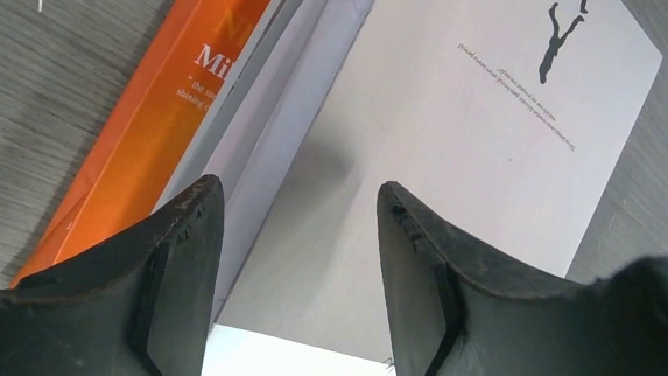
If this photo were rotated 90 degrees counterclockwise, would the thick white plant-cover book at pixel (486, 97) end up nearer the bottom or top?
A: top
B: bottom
A

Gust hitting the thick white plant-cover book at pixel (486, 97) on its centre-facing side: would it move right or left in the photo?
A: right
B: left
A

